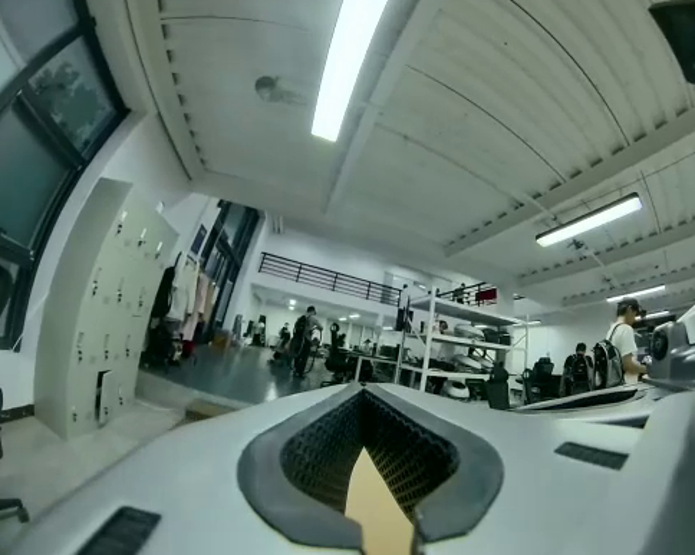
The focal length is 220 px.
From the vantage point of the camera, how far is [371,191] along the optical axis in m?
2.282

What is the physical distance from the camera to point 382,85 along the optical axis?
1.061m

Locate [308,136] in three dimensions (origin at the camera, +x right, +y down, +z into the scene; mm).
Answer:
(-362, -1252, 1727)

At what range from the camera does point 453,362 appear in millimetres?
2448

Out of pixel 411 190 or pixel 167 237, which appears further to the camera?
pixel 411 190

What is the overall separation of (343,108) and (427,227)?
6.358ft

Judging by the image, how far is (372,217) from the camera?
9.065 ft

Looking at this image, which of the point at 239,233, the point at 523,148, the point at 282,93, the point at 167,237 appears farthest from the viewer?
the point at 239,233

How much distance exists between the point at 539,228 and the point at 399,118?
209.9 cm

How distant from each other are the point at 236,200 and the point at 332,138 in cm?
167.5

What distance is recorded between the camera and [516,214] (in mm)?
1915

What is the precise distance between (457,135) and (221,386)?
3530 mm

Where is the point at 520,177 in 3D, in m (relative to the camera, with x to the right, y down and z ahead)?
(1.552, -0.921, 1.524)

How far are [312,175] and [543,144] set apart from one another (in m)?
2.175

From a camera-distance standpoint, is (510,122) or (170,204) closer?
(510,122)

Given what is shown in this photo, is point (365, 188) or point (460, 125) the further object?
point (365, 188)

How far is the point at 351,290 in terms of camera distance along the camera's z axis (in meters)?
5.132

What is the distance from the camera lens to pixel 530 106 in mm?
946

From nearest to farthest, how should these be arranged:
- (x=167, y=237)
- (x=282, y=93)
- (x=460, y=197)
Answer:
1. (x=282, y=93)
2. (x=167, y=237)
3. (x=460, y=197)

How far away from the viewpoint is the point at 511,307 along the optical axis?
312.3cm

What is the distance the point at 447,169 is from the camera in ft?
5.717

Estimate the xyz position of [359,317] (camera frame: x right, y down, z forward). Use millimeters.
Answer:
(295, 988, 5232)

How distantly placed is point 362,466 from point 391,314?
4.697 metres
